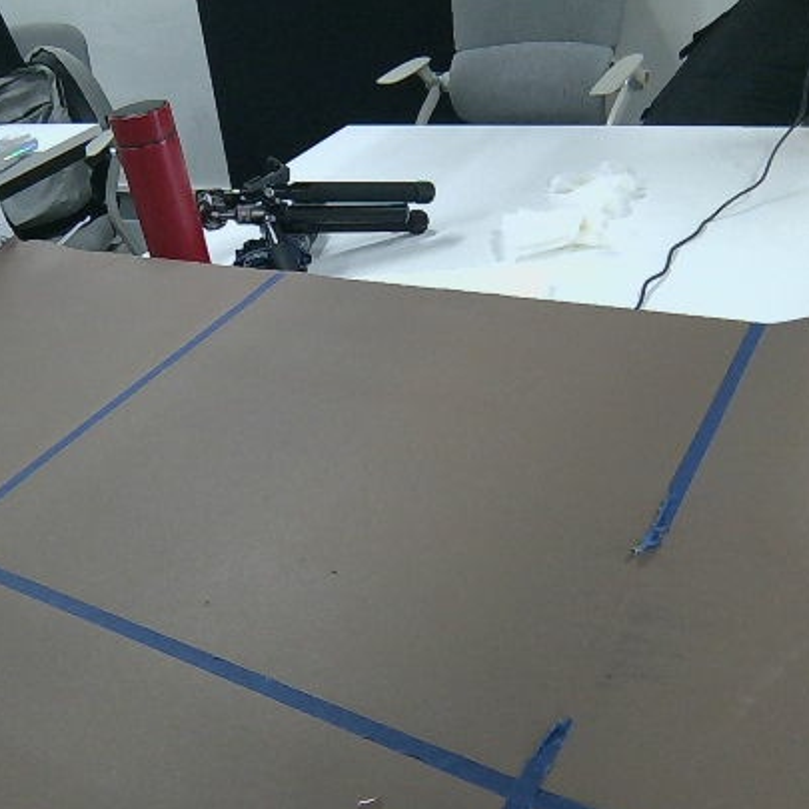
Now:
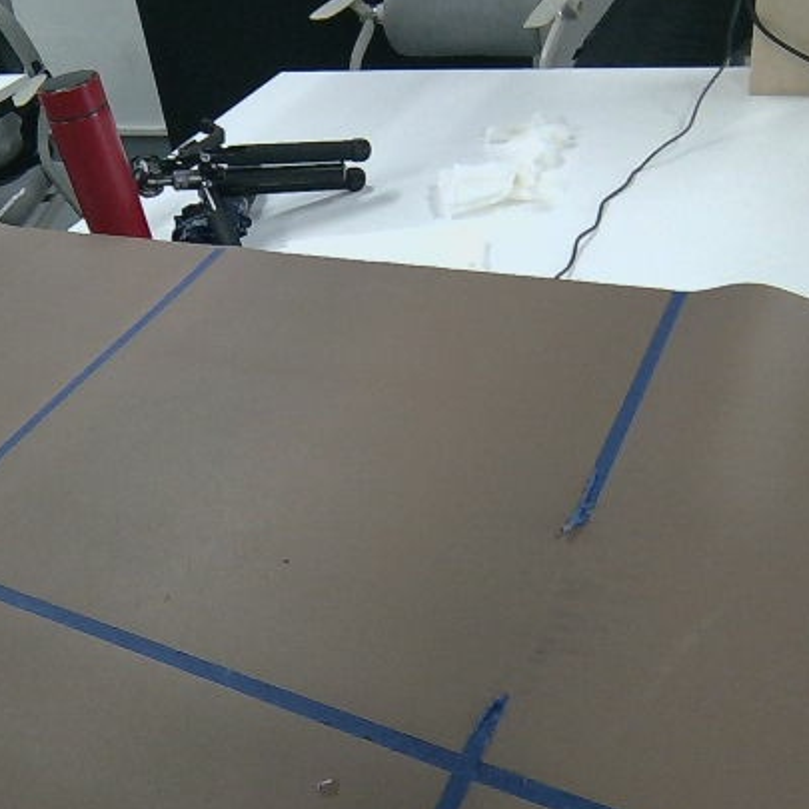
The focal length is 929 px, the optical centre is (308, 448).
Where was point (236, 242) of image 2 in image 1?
[299, 270]
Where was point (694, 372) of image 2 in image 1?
[775, 401]
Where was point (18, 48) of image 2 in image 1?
[94, 103]
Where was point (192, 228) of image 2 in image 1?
[253, 261]
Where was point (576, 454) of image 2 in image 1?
[647, 477]
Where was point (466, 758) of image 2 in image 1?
[524, 783]
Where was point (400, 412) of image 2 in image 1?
[460, 431]
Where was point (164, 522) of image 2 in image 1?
[209, 529]
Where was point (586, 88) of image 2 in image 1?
[654, 145]
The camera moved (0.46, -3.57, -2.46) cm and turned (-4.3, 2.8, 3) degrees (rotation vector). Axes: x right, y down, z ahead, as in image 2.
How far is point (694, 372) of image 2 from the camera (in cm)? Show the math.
In image 1: (775, 401)
Lens distortion: small
Corrected for the turn = (775, 401) rotated by (4.3, -2.8, -3) degrees = (718, 310)
Parallax in y = 310 − 372 = -62 px
Pixels from centre = 310 − 448 = -138 px
Depth = (focal length × move down − pixels from centre × move ahead) ÷ parallax = (929 × (-3.57) − (-138) × (-2.46)) ÷ (-62) = (-3316.53 − 339.48) ÷ (-62) = -3656.01 ÷ (-62) = 59.0 cm
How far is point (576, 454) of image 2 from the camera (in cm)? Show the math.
In image 1: (647, 477)
Lens distortion: small
Corrected for the turn = (647, 477) rotated by (4.3, -2.8, -3) degrees = (596, 391)
Parallax in y = 391 − 454 = -63 px
Pixels from centre = 391 − 448 = -57 px
Depth = (focal length × move down − pixels from centre × move ahead) ÷ parallax = (929 × (-3.57) − (-57) × (-2.46)) ÷ (-63) = (-3316.53 − 140.22) ÷ (-63) = -3456.75 ÷ (-63) = 54.9 cm
